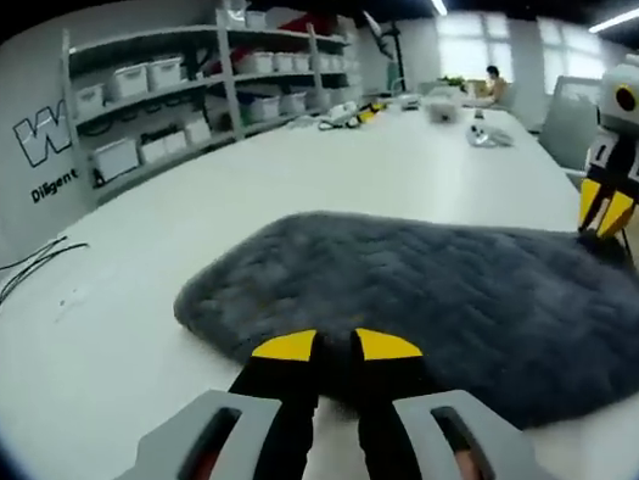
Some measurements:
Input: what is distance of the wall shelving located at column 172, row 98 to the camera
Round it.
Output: 2.1 meters
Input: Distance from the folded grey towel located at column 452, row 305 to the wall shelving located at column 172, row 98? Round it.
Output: 2.9 meters
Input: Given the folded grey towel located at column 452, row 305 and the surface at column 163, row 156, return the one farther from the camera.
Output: The surface at column 163, row 156
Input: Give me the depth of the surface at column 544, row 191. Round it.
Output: 0.3 meters
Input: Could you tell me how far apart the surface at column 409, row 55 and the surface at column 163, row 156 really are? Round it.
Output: 5.2 meters
